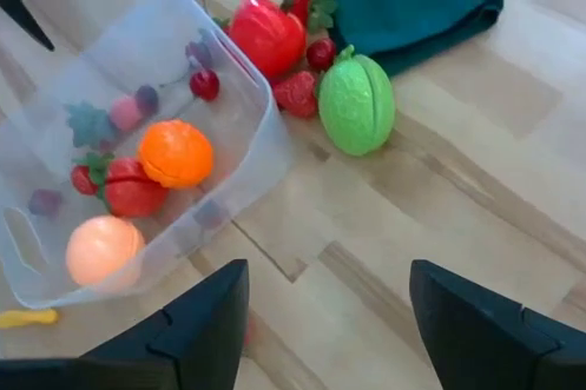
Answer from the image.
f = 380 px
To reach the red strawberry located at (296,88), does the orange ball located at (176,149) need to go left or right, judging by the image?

right

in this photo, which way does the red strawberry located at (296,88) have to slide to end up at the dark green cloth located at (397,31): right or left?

right

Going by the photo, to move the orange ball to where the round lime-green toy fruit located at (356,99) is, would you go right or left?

right

